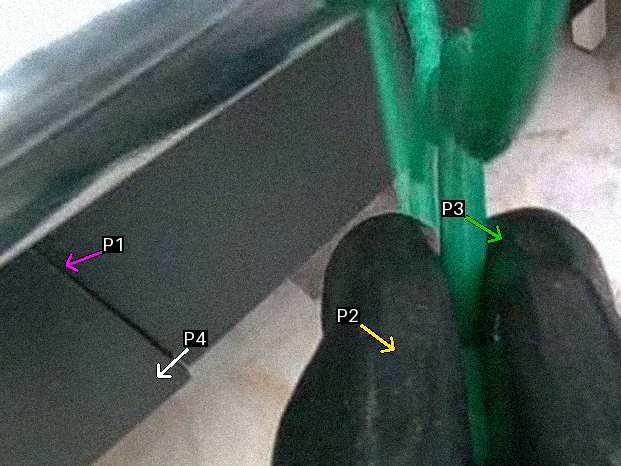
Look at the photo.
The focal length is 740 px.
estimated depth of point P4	78.2 cm
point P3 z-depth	8.1 cm
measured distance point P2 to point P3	2.2 cm
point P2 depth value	6.6 cm
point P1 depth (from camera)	64.2 cm
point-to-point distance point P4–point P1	19.0 cm
